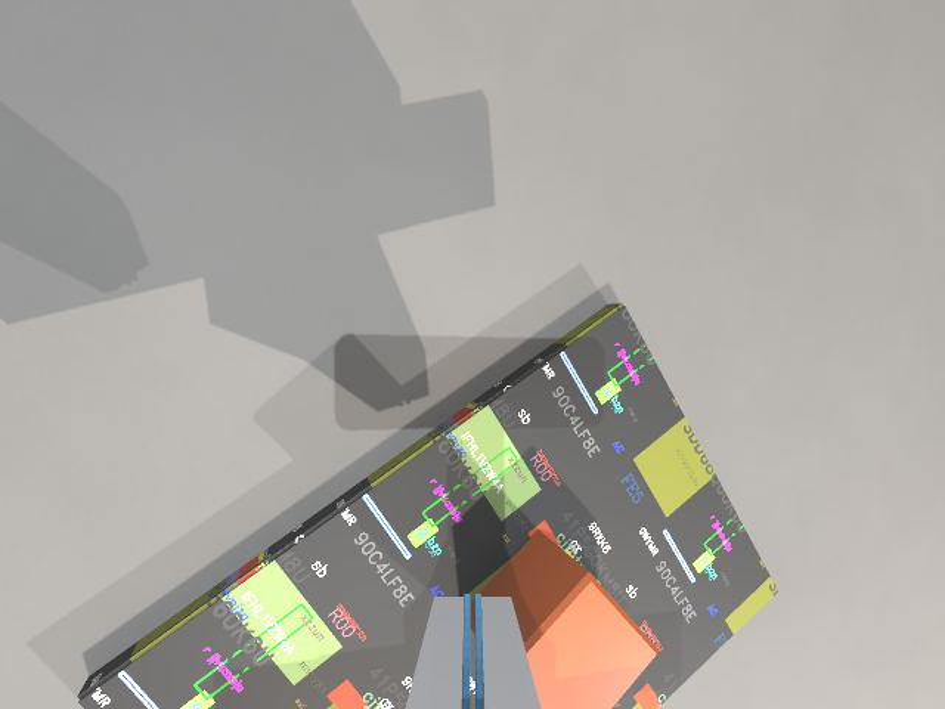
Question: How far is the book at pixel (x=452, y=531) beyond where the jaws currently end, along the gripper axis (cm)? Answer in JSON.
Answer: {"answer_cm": 4.2}

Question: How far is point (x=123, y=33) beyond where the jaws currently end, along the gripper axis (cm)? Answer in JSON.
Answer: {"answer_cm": 5.8}

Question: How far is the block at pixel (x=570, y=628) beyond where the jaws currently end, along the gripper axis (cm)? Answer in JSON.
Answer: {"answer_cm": 1.5}

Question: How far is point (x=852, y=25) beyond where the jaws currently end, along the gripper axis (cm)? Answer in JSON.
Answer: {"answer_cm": 13.8}

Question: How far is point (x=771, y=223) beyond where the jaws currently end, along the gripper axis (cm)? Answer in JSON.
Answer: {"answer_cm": 11.0}

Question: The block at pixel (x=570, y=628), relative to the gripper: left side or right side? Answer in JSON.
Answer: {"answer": "right"}

